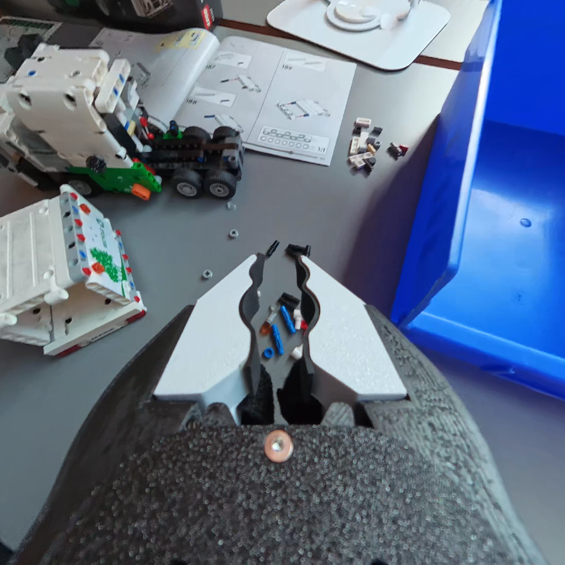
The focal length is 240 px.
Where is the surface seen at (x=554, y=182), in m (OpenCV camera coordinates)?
(0.267, -0.099, 0.233)

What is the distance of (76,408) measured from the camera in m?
0.181

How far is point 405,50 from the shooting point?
0.311 meters

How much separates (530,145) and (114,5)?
0.559 meters

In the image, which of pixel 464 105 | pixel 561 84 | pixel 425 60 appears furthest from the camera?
pixel 425 60

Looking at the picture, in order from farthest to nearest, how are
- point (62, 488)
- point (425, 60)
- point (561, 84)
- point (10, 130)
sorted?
point (425, 60) > point (561, 84) > point (10, 130) > point (62, 488)

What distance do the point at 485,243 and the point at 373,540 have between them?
0.835ft

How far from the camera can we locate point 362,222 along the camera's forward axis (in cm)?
22.9

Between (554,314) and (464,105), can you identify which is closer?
(464,105)

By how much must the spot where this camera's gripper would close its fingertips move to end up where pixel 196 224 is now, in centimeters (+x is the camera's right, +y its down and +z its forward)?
(-8.5, -4.3, 8.3)

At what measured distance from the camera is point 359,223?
229mm

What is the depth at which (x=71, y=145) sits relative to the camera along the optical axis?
188mm

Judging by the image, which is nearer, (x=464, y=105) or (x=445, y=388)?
(x=445, y=388)

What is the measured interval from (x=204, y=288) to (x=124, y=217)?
12.0cm

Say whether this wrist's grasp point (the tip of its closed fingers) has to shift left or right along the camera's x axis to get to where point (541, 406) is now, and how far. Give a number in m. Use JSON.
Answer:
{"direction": "right", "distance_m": 0.186}

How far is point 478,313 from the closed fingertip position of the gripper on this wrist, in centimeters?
17.0

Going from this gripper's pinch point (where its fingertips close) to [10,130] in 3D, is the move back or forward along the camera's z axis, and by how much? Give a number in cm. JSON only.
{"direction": "forward", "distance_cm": 3.2}

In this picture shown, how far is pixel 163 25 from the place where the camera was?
1.108ft

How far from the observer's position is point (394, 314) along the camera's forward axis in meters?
0.181

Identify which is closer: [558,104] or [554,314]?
[554,314]

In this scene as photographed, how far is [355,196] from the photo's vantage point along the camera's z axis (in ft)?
0.787

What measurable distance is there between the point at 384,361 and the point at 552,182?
12.23 inches

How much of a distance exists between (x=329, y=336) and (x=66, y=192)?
227 mm

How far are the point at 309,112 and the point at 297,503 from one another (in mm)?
342

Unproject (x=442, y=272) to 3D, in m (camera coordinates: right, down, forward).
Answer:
(0.071, -0.005, 0.105)

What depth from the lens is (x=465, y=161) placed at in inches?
4.80

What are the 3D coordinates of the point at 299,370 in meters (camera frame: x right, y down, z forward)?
(0.013, 0.065, 0.177)
